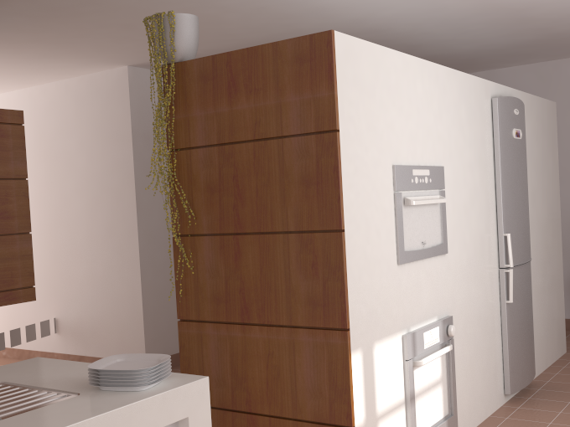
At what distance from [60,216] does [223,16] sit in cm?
270

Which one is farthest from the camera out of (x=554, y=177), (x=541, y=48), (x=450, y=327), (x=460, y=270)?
(x=541, y=48)

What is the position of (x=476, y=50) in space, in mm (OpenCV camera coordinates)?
(1581, -1350, 6344)

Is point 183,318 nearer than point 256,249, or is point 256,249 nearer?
point 256,249

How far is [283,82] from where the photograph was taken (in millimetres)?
3115

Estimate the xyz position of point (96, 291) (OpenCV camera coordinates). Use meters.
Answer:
(-1.60, 0.67, 6.20)

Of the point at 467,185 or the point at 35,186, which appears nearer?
the point at 467,185

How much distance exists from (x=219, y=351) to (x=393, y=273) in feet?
2.84

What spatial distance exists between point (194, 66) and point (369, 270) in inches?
47.2

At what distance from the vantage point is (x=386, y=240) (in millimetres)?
3337

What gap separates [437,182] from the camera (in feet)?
12.7

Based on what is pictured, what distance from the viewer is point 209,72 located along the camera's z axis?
10.9ft

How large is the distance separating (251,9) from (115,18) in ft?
2.71

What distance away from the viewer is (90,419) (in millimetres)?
1871

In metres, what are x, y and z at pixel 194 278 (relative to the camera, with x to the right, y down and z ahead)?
(-0.42, 0.30, 3.41)

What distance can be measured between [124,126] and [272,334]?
3259 mm

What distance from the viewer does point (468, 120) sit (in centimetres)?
432

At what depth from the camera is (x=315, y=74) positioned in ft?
9.95

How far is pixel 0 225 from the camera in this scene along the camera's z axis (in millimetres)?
4385

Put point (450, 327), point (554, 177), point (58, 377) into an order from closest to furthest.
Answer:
point (58, 377) → point (450, 327) → point (554, 177)

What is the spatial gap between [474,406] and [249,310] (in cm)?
170

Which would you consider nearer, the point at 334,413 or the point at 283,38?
the point at 334,413

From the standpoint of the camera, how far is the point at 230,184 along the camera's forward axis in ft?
10.8
